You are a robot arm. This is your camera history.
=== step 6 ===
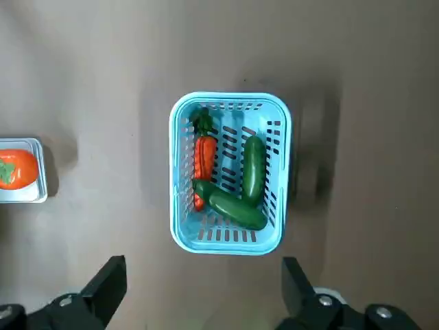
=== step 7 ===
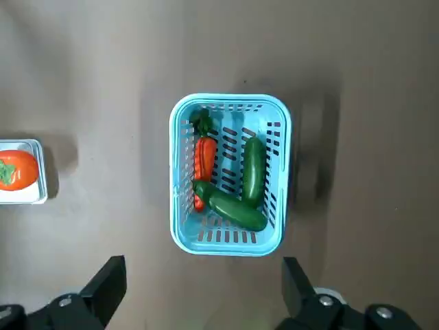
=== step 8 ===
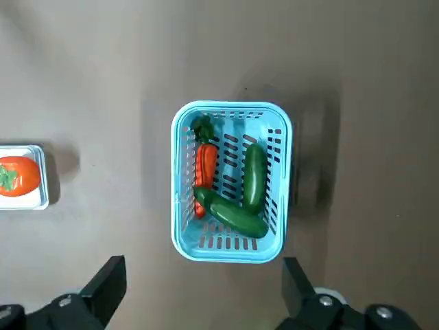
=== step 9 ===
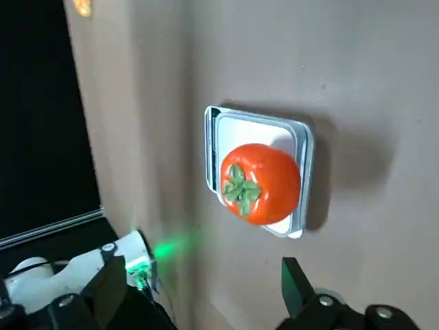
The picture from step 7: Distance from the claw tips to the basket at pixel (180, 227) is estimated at 32.9 centimetres.
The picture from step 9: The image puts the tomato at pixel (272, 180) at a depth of 24.0 centimetres.
